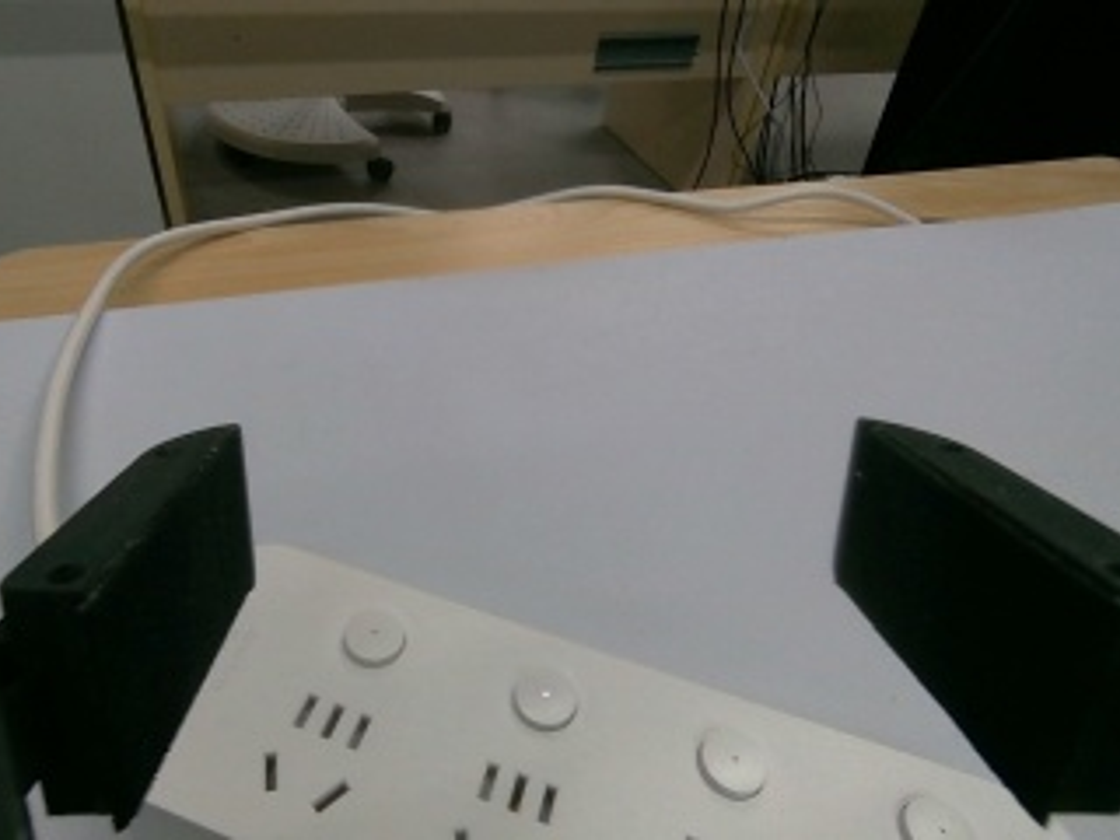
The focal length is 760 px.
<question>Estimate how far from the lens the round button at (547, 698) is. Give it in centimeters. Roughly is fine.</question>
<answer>17</answer>
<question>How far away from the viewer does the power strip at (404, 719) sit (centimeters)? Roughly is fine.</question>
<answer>16</answer>
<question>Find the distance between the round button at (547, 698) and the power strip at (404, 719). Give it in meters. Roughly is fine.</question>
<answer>0.03</answer>
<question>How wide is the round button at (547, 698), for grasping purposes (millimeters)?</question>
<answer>13</answer>
